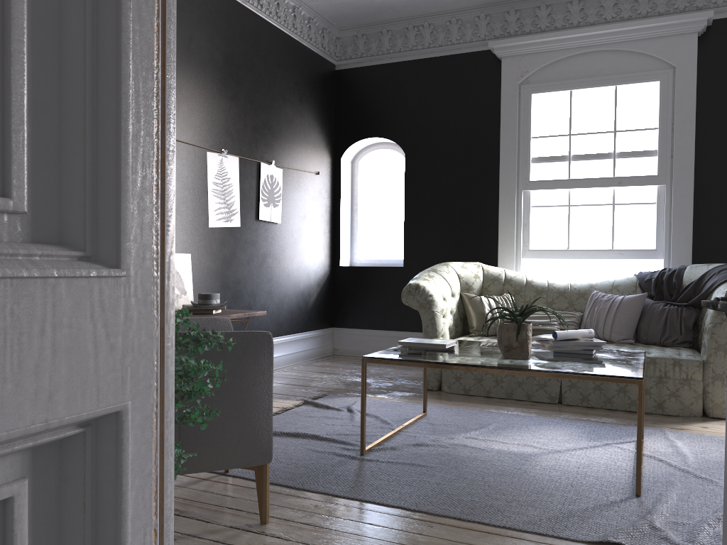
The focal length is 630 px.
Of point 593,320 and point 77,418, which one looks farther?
point 593,320

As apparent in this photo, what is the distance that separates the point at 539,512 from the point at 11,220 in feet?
8.48

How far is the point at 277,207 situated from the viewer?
21.3 ft

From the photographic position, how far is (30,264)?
66 centimetres

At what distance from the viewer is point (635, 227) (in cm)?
626

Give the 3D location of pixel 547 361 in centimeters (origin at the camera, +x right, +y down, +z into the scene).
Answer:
(99, 41, 341)

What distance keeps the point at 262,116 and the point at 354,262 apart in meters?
2.35

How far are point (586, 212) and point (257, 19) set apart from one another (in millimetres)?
3810

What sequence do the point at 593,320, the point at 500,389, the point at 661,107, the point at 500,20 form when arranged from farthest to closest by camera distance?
the point at 500,20 > the point at 661,107 > the point at 593,320 > the point at 500,389

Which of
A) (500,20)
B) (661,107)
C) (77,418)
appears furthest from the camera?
(500,20)

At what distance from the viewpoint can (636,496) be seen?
2.95 m

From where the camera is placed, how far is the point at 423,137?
7.20 metres

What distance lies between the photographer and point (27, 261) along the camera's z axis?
0.66 m

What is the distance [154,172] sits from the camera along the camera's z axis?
810 mm

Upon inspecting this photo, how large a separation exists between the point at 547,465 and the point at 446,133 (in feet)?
15.0

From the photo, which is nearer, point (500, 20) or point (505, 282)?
point (505, 282)

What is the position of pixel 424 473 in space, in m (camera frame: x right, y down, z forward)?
(0.31, 0.97, 3.24)

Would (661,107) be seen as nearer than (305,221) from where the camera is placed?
Yes

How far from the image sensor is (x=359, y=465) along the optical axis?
336 centimetres

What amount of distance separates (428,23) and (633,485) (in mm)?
5614

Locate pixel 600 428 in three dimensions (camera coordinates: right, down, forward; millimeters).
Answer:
(1593, 961, 4221)

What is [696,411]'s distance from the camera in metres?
4.60

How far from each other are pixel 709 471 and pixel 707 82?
421 centimetres
